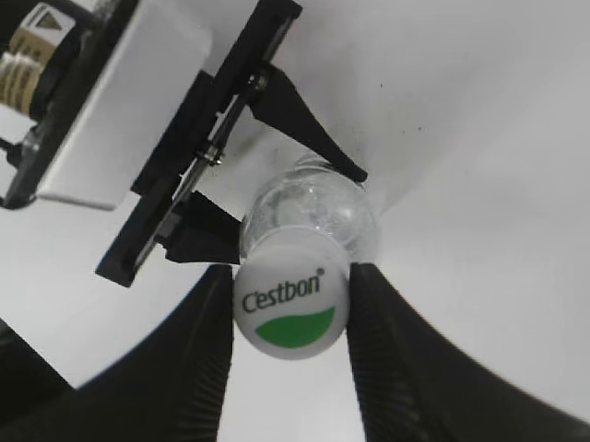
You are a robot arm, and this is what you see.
Tell me how far into the scene the cap at column 290, row 307 sits, measured from the camera.
[A] 19.6 cm
[B] 11.2 cm
Answer: [B] 11.2 cm
My fingers vs the bottle at column 318, row 207: how far apart, left to right, in centimeters?
Answer: right: 0.9 cm
Report the distance the bottle at column 318, row 207 lies ahead of the fingertips along the gripper's heading.
[A] 3.3 cm
[B] 5.9 cm
Answer: [A] 3.3 cm
Is it an upward or downward move in the gripper's image to point at the bottle at column 318, row 207?
[A] up
[B] down
Answer: [A] up
